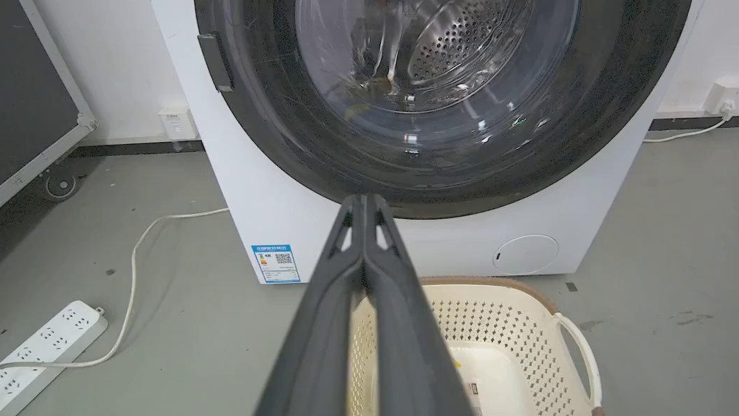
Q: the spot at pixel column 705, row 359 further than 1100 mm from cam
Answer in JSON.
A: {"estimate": false}
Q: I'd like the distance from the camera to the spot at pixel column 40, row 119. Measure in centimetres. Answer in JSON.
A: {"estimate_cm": 84.4}
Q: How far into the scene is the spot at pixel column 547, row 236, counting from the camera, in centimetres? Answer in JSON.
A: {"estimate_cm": 58.4}
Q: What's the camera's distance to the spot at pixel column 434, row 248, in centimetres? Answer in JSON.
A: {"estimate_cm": 60.2}
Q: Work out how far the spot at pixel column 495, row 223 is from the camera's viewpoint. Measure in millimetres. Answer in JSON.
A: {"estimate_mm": 562}
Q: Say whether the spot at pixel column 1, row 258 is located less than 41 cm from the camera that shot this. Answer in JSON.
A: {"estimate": false}
